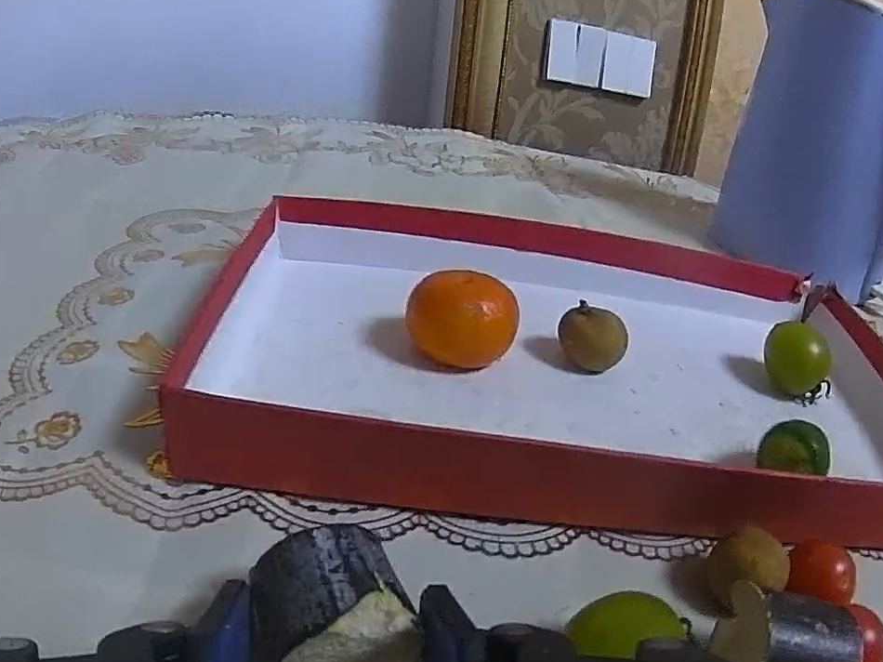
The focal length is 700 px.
To place the tray located at (298,385) at the small brown fruit located at (592,335), the robot would have to move it horizontally to the right in the image.
Sliding the blue kettle over to the tray located at (298,385) would move it in the image in this vertical direction: down.
The side of the image the orange located at (458,313) must move toward to reach the blue kettle is the right.
Distance to the camera of the orange located at (458,313), compared with the blue kettle: closer.
Compared with the blue kettle, the tray located at (298,385) is, in distance from the camera, closer.
